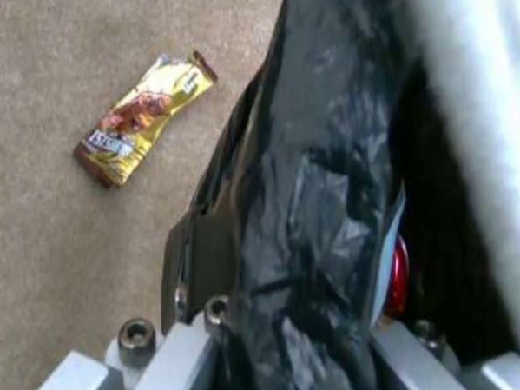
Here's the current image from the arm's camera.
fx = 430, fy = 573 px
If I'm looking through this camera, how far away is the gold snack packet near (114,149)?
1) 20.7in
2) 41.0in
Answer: 1) 20.7in
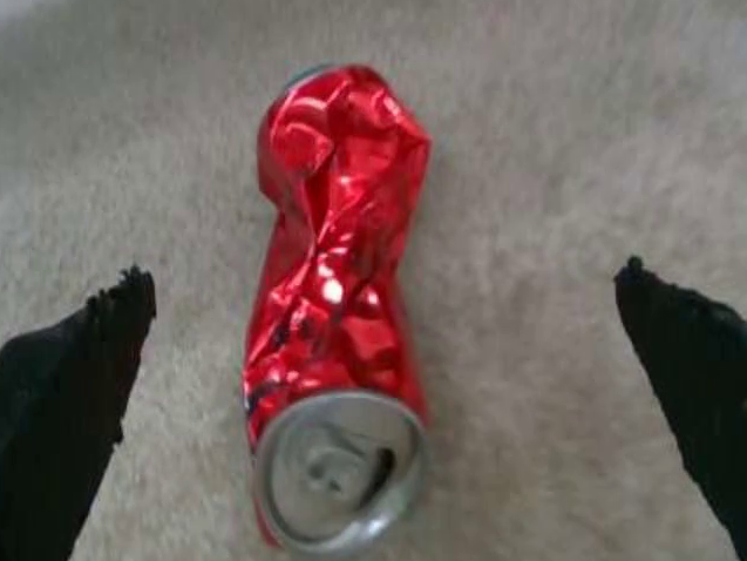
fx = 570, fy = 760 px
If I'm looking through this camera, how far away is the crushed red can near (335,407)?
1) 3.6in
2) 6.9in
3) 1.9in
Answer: 2) 6.9in
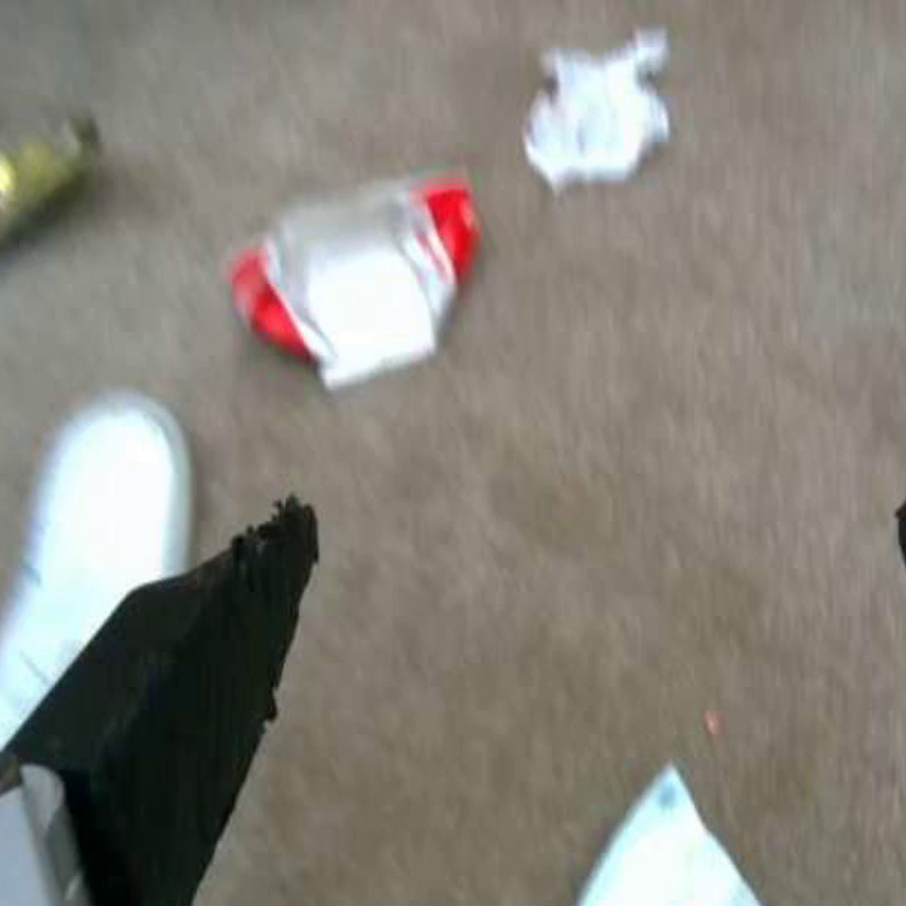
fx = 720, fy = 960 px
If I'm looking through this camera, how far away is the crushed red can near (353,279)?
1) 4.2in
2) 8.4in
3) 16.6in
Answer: 3) 16.6in
